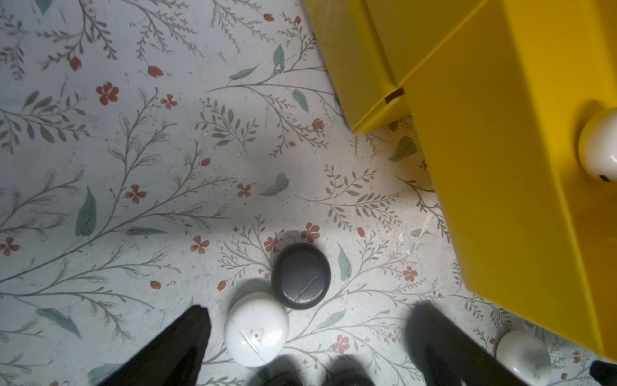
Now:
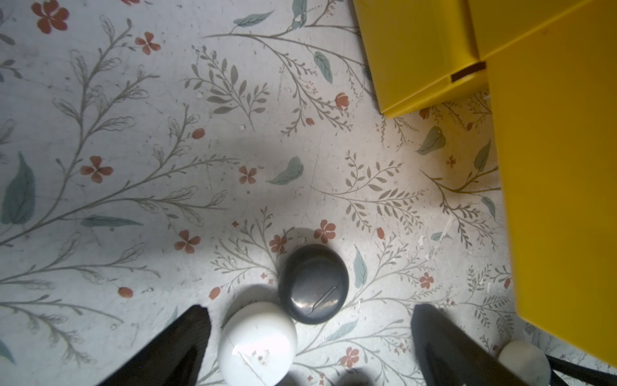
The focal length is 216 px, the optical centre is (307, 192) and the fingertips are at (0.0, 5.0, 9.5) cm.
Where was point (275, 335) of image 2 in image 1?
[268, 317]
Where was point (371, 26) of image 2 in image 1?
[332, 65]
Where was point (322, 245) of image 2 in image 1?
[307, 243]
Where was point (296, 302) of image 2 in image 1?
[285, 290]
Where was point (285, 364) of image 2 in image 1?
[278, 343]
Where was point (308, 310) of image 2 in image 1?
[295, 296]
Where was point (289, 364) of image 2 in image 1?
[283, 344]
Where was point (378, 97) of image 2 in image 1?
[347, 118]
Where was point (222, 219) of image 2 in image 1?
[225, 226]
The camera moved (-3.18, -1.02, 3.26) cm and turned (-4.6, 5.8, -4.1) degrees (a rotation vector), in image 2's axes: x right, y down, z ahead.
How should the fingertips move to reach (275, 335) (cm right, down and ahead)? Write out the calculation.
In image 1: (268, 317)
Lens distortion: small
With the camera's turn undone = (268, 317) rotated by (4.6, -5.8, 4.1) degrees = (239, 294)
Parallax in y = 294 - 335 = -41 px
Pixels from centre = 294 - 192 = 102 px
Depth = (focal length * move down - pixels from centre * move ahead) / parallax = (216 * (-1.02) - 102 * 3.26) / (-41) = (-220.32 - 332.52) / (-41) = -552.84 / (-41) = 13.5 cm
Right of the camera ≈ -2.0 cm
Down from the camera ≈ 8.3 cm
Offset = (right, down, depth) - fingertips = (-2.0, 8.3, 13.5) - (0.0, 5.0, 9.5) = (-2.0, 3.3, 4.0) cm
Is that point where the fingertips would close? no
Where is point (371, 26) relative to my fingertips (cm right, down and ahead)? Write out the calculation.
In image 1: (332, 65)
Lens distortion: small
With the camera's turn undone = (332, 65) rotated by (4.6, -5.8, 4.1) degrees = (321, 43)
Parallax in x = 321 - 371 = -50 px
Pixels from centre = 321 - 307 = 14 px
Depth = (focal length * move right - pixels from centre * move ahead) / parallax = (216 * (-3.18) - 14 * 3.26) / (-50) = (-686.88 - 45.64) / (-50) = -732.52 / (-50) = 14.7 cm
Right of the camera ≈ 4.3 cm
Down from the camera ≈ -10.6 cm
Offset = (right, down, depth) - fingertips = (4.3, -10.6, 14.7) - (0.0, 5.0, 9.5) = (4.3, -15.6, 5.2) cm
Is that point where the fingertips would close? no
